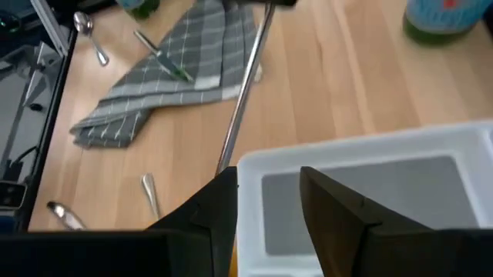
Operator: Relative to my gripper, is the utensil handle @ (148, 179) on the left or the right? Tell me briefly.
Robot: The utensil handle @ (148, 179) lies to the gripper's left.
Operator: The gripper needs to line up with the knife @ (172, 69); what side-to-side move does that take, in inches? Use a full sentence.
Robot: For the fingers to line up with the knife @ (172, 69), the hand should shift 5.2 inches to the left.
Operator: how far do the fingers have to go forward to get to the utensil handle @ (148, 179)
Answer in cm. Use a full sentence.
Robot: Along the gripper's pointing direction, the utensil handle @ (148, 179) lies ahead of the fingertips by 24.2 centimeters.
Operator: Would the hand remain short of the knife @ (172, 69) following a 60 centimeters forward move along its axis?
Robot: no
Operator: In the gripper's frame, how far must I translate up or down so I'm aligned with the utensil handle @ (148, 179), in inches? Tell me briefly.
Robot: It's 5.3 inches down.
